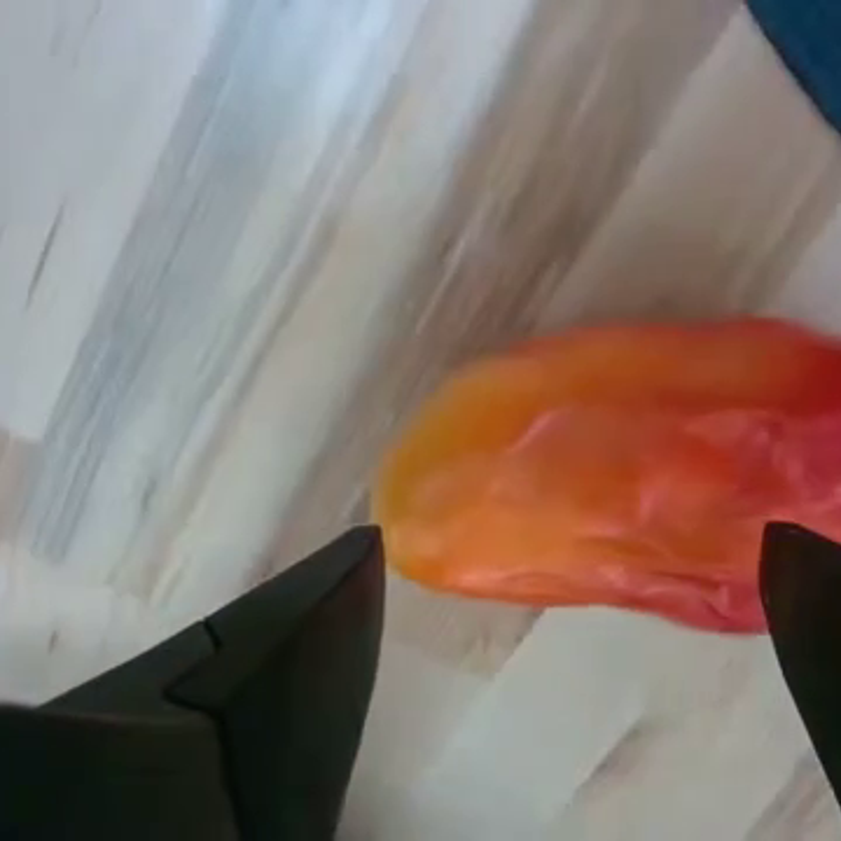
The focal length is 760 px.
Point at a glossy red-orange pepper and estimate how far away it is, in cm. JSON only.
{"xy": [596, 466], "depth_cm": 14.8}
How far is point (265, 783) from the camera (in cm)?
6.7
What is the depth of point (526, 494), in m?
0.15
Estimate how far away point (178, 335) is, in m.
0.17
